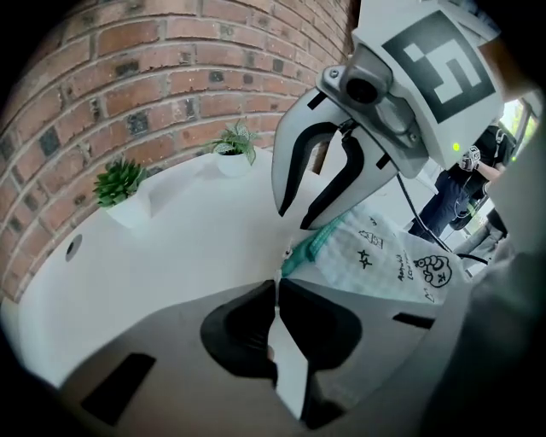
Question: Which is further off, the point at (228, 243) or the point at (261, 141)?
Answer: point at (261, 141)

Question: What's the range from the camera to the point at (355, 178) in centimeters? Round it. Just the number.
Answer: 9

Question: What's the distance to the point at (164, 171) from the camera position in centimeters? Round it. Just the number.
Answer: 23

